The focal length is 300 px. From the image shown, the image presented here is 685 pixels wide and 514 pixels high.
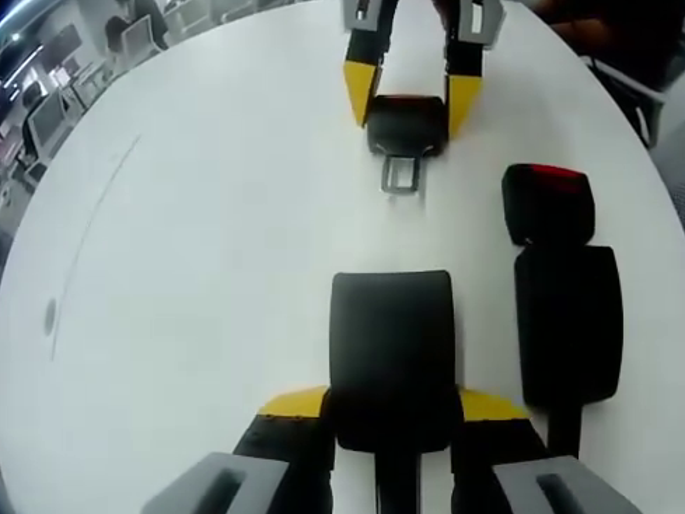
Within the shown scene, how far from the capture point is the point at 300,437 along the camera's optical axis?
2.95 inches

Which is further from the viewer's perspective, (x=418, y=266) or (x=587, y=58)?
(x=587, y=58)

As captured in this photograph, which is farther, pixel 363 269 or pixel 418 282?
pixel 363 269

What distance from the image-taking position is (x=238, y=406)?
0.132 meters

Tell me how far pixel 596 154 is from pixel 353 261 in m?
0.206

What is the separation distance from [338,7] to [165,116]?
36.2 cm

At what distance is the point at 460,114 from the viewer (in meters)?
0.166

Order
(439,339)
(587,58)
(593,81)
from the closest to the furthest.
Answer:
(439,339) < (593,81) < (587,58)

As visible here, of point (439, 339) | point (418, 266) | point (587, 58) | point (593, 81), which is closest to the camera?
point (439, 339)

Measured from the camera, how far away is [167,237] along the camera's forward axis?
0.641 feet

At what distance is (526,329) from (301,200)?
0.473 feet

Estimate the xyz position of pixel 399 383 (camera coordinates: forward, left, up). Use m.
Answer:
(0.094, -0.018, -0.043)

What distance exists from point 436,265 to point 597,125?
216mm

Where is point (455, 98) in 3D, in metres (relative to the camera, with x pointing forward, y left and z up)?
(0.159, -0.068, 0.101)

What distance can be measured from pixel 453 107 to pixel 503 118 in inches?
2.43

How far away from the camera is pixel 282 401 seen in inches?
3.74

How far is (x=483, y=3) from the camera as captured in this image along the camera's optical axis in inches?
4.43

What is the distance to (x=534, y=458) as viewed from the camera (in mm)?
52

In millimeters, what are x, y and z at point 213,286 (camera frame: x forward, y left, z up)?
(167, 78, -18)

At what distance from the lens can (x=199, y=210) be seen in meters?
0.199

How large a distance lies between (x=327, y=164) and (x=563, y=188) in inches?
5.77

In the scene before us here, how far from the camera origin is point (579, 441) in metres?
0.081
